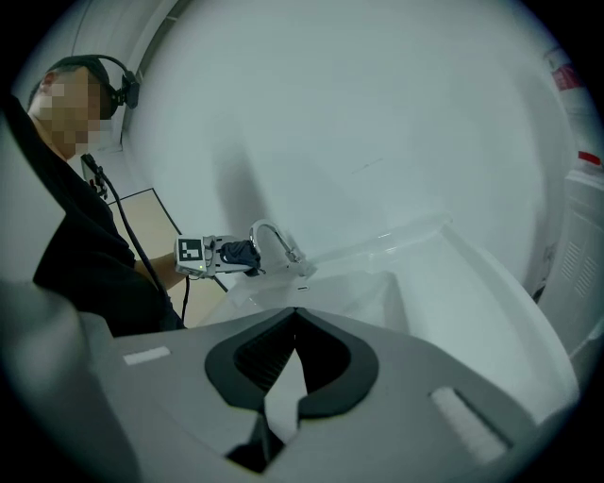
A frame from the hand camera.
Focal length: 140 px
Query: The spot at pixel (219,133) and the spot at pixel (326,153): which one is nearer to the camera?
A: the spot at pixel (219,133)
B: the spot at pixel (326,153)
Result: B
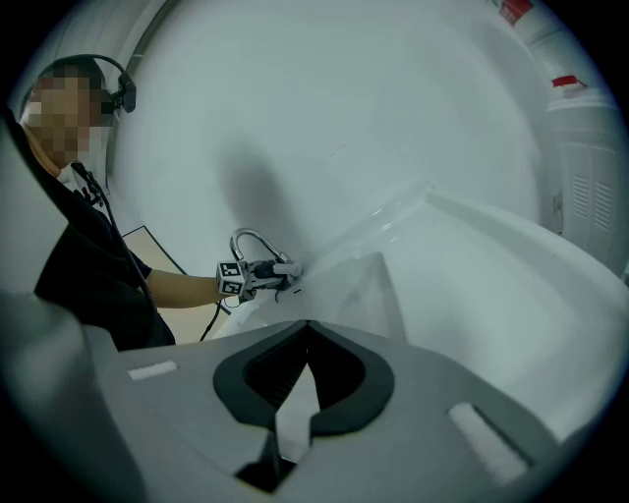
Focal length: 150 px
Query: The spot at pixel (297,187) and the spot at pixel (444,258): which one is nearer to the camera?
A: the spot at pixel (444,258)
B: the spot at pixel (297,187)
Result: A
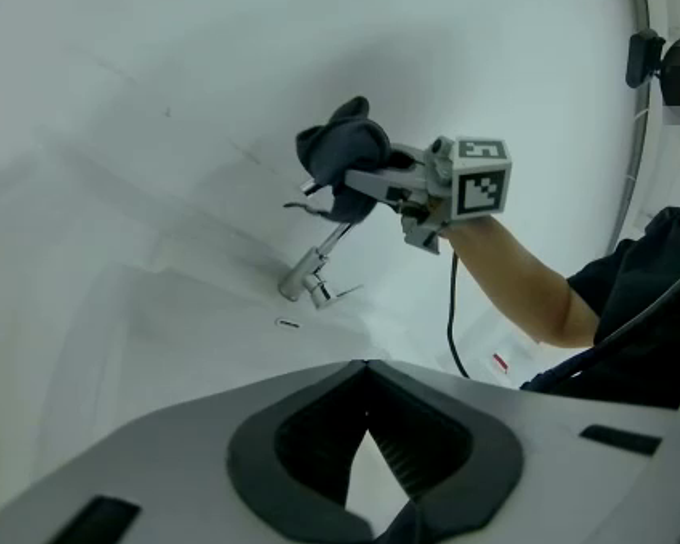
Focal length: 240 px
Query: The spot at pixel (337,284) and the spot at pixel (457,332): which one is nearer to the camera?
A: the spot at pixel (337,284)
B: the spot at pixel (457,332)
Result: A
